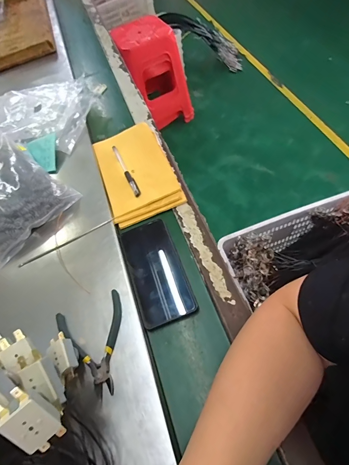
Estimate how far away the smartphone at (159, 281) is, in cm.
40.7
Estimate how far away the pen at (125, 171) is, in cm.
51.2
